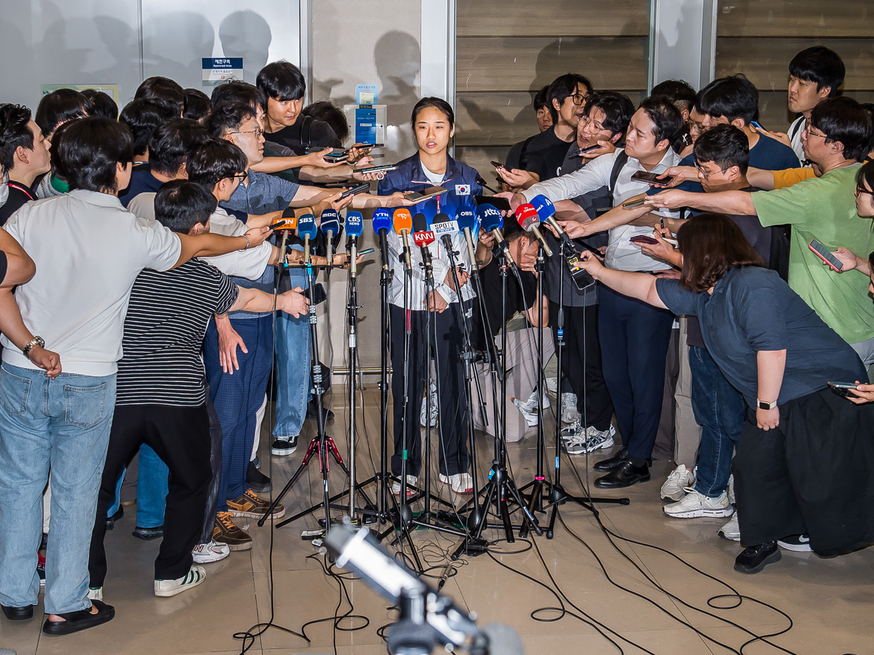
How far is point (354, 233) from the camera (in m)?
3.650
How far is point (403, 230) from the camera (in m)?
3.682
